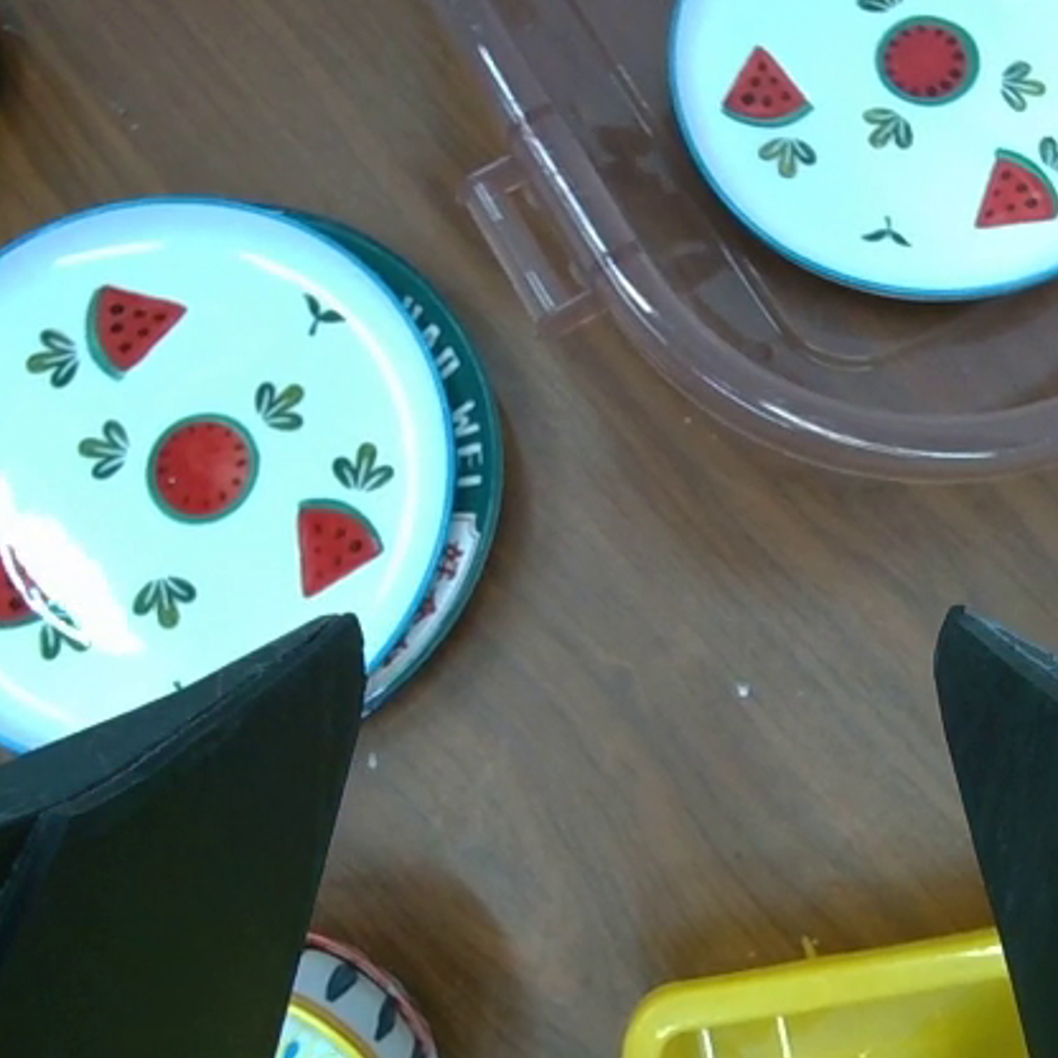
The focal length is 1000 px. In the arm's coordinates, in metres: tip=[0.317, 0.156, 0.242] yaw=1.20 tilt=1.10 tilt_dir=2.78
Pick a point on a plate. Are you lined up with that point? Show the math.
Plate: at (937, 90)
Going straight down, the gripper lands at: (666, 696)
Gap right in the picture ≈ 0.110 m
Gap up in the picture ≈ 0.239 m
Picture right, in the arm's axes = (cos(yaw), sin(yaw)) = (cos(1.20), sin(1.20)) = (0.362, 0.932)
Picture up, in the arm's axes = (-sin(yaw), cos(yaw)) = (-0.932, 0.362)
Move = gap right × picture right + gap up × picture up = 0.110 × (0.362, 0.932) + 0.239 × (-0.932, 0.362) = (-0.183, 0.189) m
New position = tip + move = (0.317, 0.156) + (-0.183, 0.189) = (0.134, 0.345) m
Distance to move = √((-0.183)² + 0.189²) = 0.263 m
Lined up (within 0.02 m)? 0.263 ≥ 0.02, so no
